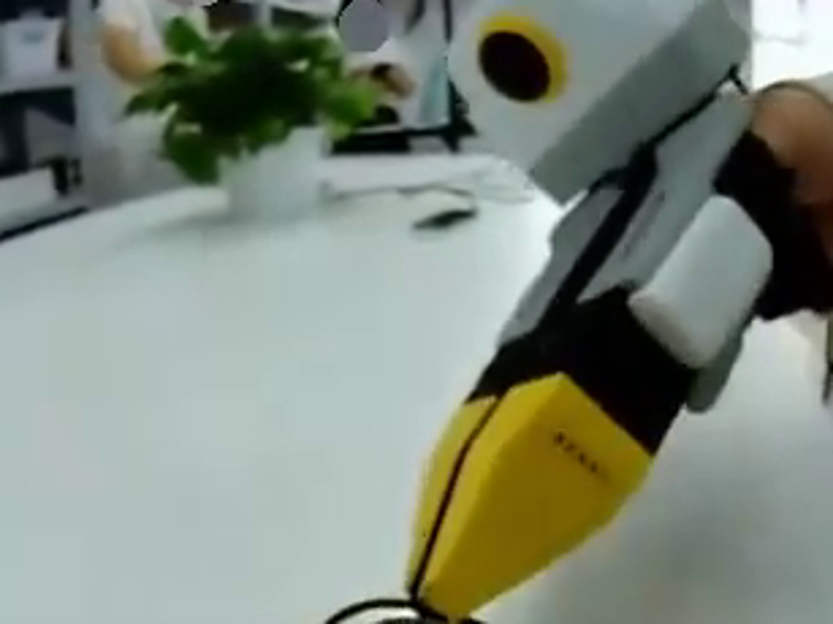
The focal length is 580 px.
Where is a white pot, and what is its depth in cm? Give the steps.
Pixel: (278, 185)
Edges: (228, 205), (320, 164)
Size in pixels = √((320 - 228)² + (205 - 164)²) = 101 px
True size ≈ 14.6 cm
Depth = focal length · true size / size in pixels = 580 · 14.6 / 101 = 83.8 cm
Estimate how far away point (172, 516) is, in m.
0.20
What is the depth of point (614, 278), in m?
0.11
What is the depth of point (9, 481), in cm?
21.6
